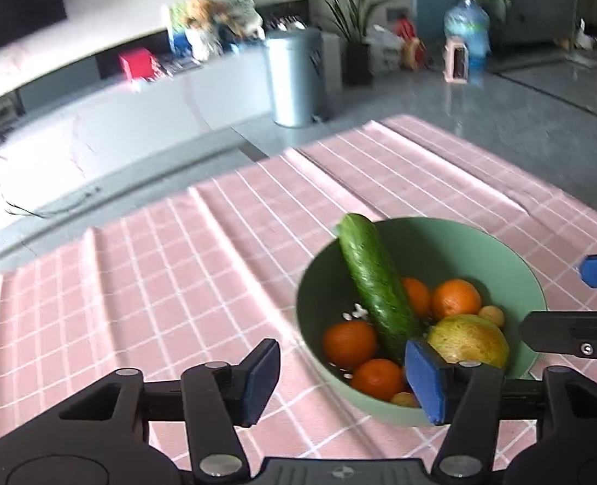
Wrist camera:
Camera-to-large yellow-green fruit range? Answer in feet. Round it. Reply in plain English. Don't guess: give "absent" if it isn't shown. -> Relative to the camera, the large yellow-green fruit sits at a depth of 1 ft.
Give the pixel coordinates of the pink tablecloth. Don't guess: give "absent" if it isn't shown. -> (149,279)
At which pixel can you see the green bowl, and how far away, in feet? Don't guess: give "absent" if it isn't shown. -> (477,246), 1 ft
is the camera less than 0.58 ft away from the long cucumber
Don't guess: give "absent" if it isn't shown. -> no
